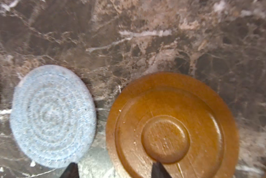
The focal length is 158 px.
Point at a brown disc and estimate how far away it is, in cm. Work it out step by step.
Position in the image: (173, 135)
Edges: (106, 130), (238, 143)
Size in the image = √((238 − 106)² + (143 − 130)²) = 133 px
Real size ≈ 10.8 cm
Depth = focal length × real size / size in the image = 158 × 10.8 / 133 = 12.8 cm
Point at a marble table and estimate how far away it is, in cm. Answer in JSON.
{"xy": [134, 1], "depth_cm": 14.5}
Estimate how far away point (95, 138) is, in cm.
16.6
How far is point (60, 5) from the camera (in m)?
0.166
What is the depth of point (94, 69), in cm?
16.0
